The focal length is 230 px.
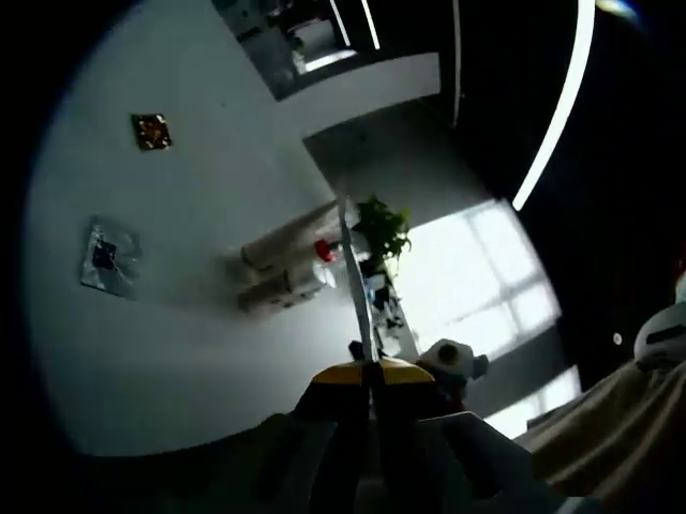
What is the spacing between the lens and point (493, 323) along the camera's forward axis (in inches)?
79.66

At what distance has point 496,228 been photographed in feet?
7.541

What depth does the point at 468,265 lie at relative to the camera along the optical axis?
2.273 meters

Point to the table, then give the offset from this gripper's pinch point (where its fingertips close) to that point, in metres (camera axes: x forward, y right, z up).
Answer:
(193, 353), offset (0.037, -0.164, -0.038)

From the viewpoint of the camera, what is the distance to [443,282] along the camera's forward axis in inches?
90.41

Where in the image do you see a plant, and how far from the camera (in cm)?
(381,227), 108.2 cm

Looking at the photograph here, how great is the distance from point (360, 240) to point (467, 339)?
170.2cm

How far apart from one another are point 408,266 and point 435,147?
5.669 feet

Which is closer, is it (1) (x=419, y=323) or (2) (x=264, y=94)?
(2) (x=264, y=94)

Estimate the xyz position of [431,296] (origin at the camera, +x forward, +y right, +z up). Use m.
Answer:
(2.291, 0.701, -0.344)

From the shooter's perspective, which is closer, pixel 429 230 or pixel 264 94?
pixel 264 94

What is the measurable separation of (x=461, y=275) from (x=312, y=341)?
84.98 inches

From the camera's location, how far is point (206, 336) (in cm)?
18.8

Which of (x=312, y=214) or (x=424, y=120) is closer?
(x=312, y=214)

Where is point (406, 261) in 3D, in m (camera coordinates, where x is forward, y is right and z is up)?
(2.456, 0.463, 0.015)

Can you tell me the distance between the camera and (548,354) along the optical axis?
1716mm

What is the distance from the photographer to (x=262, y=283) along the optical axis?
0.880ft

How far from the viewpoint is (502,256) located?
2.198 m

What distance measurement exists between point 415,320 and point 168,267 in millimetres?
2295
